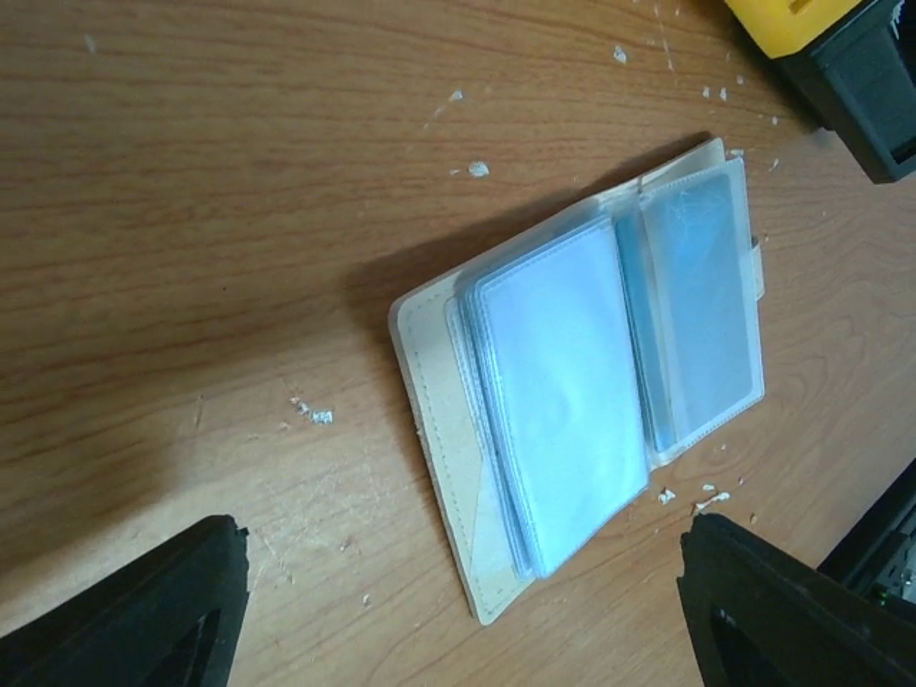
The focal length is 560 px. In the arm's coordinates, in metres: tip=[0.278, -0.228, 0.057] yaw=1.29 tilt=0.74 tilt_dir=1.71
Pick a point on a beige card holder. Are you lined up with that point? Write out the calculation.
Beige card holder: at (418, 321)
Where the gripper would land if it went straight down: (337, 473)
Offset right in the picture ≈ 0.017 m
Offset up in the picture ≈ 0.035 m
Picture right, in the arm's axes = (cos(yaw), sin(yaw)) = (cos(1.29), sin(1.29)) = (0.277, 0.961)
Picture up, in the arm's axes = (-sin(yaw), cos(yaw)) = (-0.961, 0.277)
Move = offset right · picture right + offset up · picture up = 0.017 · (0.277, 0.961) + 0.035 · (-0.961, 0.277) = (-0.029, 0.026) m
Target = tip + move = (0.278, -0.228) + (-0.029, 0.026) = (0.249, -0.202) m
Distance to move = √((-0.029)² + 0.026²) = 0.039 m
Lined up (within 0.02 m)? 0.039 ≥ 0.02, so no
